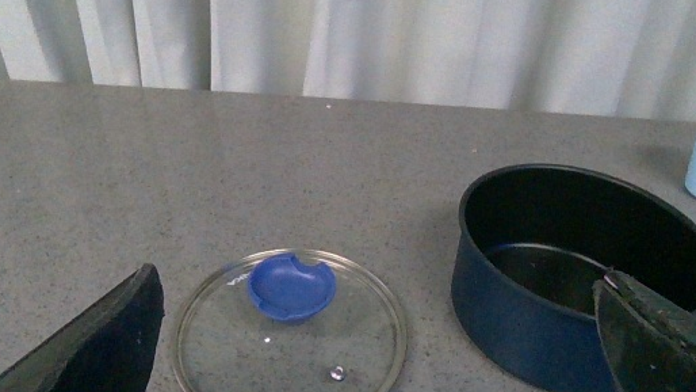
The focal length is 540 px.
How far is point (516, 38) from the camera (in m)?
0.676
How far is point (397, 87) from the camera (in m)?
0.752
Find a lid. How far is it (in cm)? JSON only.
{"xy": [290, 342], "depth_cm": 38.9}
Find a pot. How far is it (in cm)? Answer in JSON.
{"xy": [546, 229], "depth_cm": 46.9}
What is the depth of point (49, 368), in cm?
7.1
